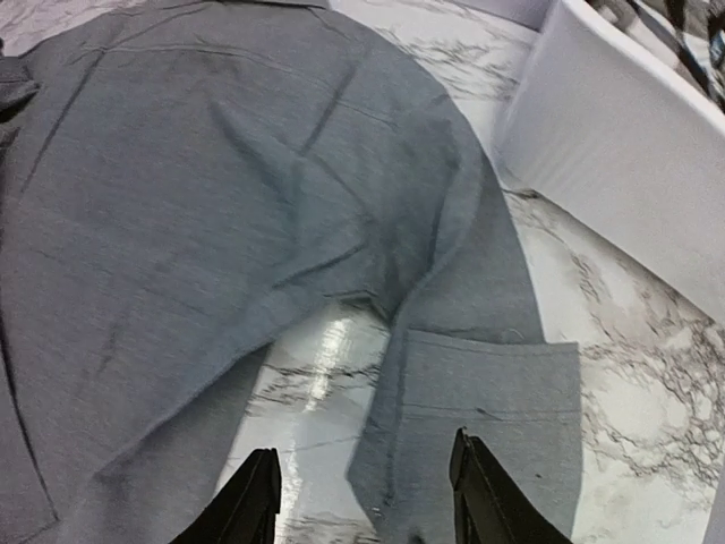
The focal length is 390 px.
**What planar nudge makes the fingers point straight at the grey cloth at 220,169? [cm] A rough figure will do.**
10 centimeters to the left / 3 centimeters up

**How far ahead of the fingertips is the grey cloth at 220,169, measured along the gripper's pointing direction? [cm] A rough figure will do.**
22 centimeters

